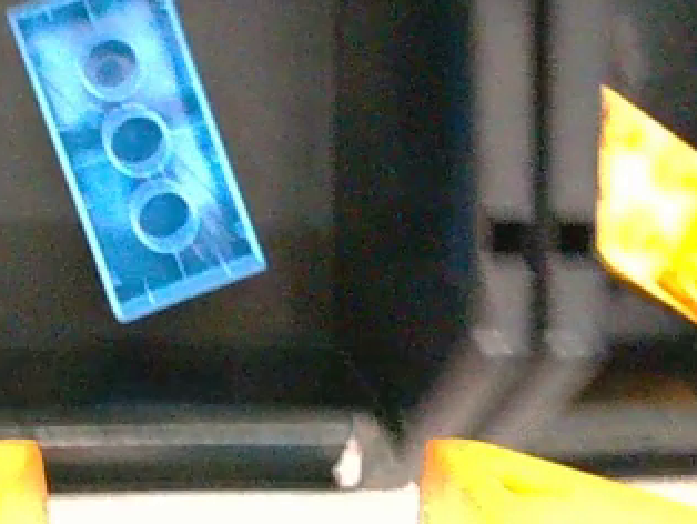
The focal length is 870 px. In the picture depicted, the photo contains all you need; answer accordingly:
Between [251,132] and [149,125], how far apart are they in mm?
32

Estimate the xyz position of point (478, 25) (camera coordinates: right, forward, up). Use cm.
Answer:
(1.9, 12.9, 3.5)

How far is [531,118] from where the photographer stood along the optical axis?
13.3cm

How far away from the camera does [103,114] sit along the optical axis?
0.17 meters

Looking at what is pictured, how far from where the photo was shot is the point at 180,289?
17.3 cm

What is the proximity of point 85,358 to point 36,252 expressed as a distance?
0.085ft

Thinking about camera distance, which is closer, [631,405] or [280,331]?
[631,405]

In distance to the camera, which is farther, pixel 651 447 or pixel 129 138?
pixel 651 447

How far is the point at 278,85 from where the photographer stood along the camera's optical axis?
0.644 feet

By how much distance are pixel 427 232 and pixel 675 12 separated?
0.11m

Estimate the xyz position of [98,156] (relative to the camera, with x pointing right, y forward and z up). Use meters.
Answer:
(-0.050, 0.168, 0.021)

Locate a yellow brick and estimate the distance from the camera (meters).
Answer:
(673, 212), 0.203 meters

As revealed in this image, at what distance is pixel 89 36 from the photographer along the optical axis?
164mm

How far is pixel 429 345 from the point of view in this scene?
149 mm

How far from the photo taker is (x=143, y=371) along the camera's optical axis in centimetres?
18.0

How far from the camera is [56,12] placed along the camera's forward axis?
6.31 inches

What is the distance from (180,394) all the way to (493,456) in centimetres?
9.2

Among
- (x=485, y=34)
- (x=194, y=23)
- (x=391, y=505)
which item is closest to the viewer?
(x=485, y=34)
